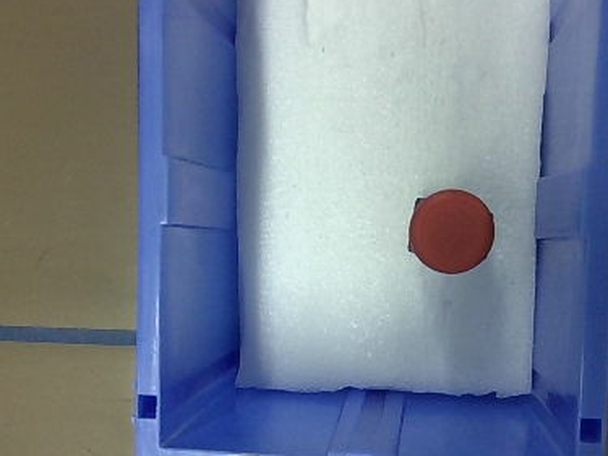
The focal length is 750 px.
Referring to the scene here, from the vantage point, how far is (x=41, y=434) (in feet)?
1.576

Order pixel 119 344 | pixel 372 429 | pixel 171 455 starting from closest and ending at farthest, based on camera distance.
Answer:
pixel 171 455, pixel 372 429, pixel 119 344

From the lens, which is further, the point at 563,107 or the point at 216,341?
the point at 216,341

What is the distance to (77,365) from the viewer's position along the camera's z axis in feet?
1.566

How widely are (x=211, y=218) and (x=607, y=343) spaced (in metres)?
0.201

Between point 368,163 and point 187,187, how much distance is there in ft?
0.370

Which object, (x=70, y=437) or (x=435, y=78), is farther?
(x=70, y=437)

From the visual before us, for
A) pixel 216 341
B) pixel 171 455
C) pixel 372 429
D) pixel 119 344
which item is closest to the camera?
pixel 171 455

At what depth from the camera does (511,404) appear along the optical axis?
408 mm

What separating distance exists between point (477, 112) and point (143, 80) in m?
0.183

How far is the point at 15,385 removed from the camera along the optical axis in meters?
0.483

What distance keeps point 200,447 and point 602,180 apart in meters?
0.205

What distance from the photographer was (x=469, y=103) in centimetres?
41.4

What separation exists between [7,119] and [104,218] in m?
0.088

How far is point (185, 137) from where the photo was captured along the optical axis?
357 millimetres

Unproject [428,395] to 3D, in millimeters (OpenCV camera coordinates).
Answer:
(70, 94, 417)

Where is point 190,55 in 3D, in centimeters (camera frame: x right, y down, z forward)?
(-5.4, -8.1, 36.6)

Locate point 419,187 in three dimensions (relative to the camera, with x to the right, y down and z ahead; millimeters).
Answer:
(64, -22, 417)

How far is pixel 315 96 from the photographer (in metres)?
0.426

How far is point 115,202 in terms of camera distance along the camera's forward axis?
1.557ft

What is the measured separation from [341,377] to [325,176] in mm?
114

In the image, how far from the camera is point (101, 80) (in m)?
0.476
